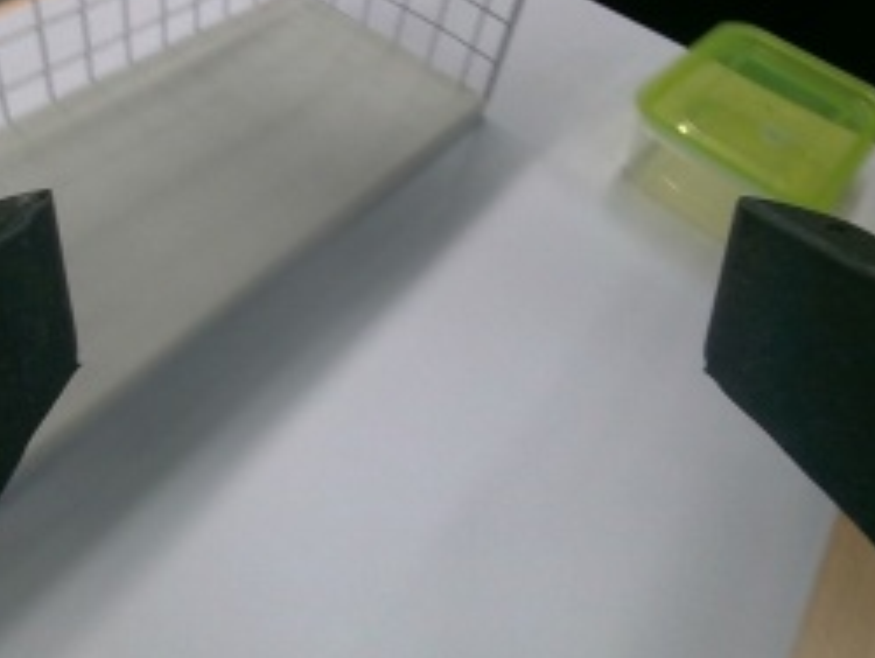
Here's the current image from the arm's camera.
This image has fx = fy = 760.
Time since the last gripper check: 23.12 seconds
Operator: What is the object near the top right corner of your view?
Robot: It is a see-through plastic container with a green lid.
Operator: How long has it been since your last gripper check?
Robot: It has been 23.12 seconds since my last gripper check.
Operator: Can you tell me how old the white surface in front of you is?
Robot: No, I can't tell its age from the photo.
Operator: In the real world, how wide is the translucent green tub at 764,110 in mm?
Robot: 111 mm
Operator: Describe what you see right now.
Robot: Between two dark gripper fingers I see a white surface with a grey-bottomed wire-mesh basket on the left and a clear plastic container with a green lid at the upper right.
